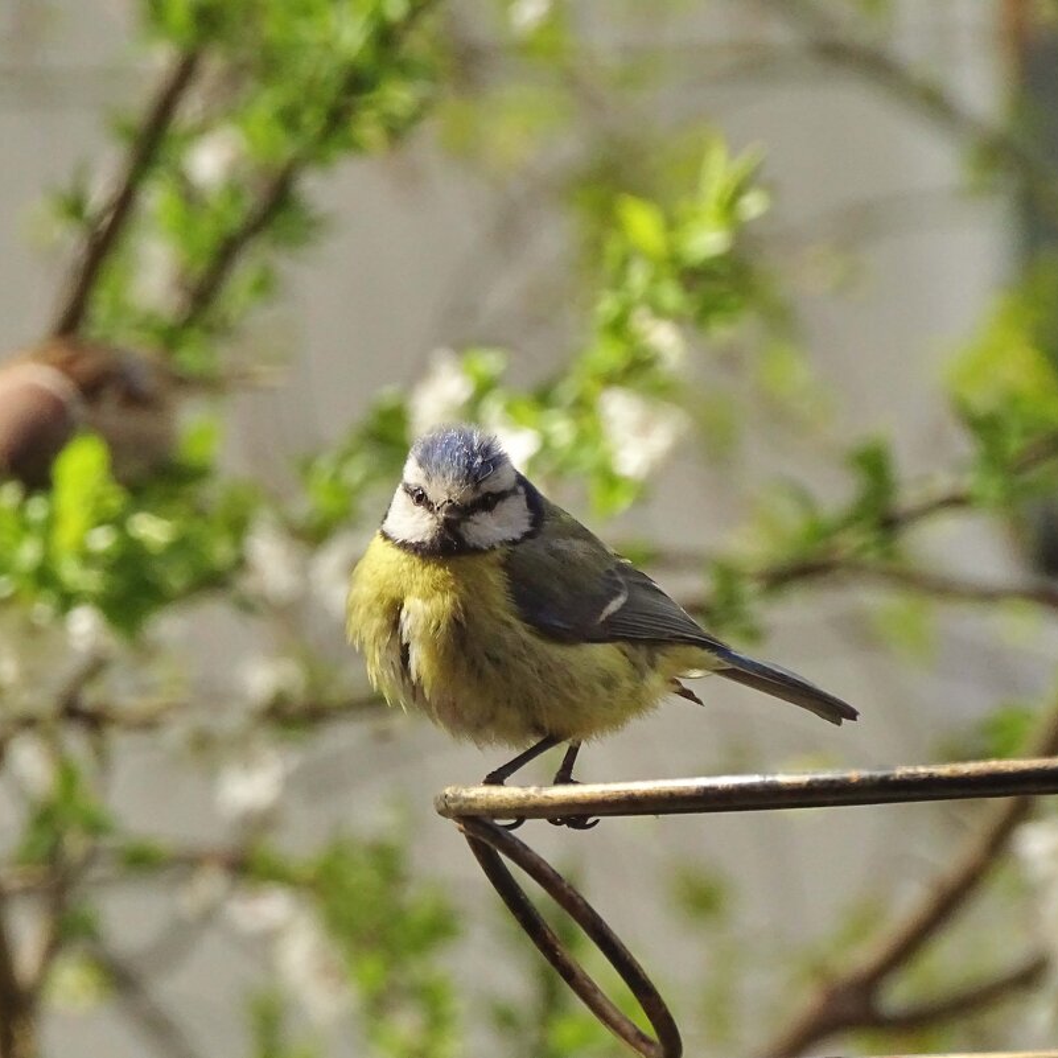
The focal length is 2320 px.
Query: What's the minimum gripper opening that fits around the blue tit near (522, 614)? Round it.
Result: 2 inches
Query: What is the distance between the camera and the blue tit near (522, 614)? Round it.
Result: 18 inches
